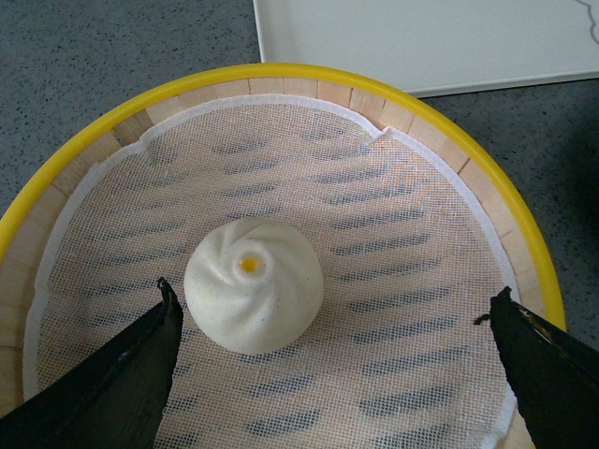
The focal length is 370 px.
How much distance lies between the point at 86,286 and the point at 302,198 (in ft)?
0.346

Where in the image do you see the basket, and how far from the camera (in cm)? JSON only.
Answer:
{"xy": [373, 89], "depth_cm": 17.3}

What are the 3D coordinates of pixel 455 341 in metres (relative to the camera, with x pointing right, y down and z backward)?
(0.064, 0.046, -0.152)

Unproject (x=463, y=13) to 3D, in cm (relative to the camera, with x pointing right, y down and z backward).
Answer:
(13.2, -17.4, -29.7)

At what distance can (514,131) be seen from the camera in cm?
24.4

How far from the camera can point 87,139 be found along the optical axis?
0.161m

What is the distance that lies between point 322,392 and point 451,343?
56 mm

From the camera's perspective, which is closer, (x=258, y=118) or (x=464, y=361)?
(x=464, y=361)

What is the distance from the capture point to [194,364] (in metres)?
0.153

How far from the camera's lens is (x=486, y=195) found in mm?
157

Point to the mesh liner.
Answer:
[403,234]

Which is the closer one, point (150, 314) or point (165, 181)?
point (150, 314)

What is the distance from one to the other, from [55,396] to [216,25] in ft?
0.951

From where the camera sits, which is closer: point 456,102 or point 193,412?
point 193,412

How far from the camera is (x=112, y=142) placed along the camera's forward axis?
170 mm

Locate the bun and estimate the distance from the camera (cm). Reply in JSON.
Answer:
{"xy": [254, 284], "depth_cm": 13.2}

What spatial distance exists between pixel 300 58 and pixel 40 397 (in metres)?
0.262

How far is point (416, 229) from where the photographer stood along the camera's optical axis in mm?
175

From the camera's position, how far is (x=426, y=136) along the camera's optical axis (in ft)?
0.560

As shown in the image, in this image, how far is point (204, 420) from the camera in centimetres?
14.4
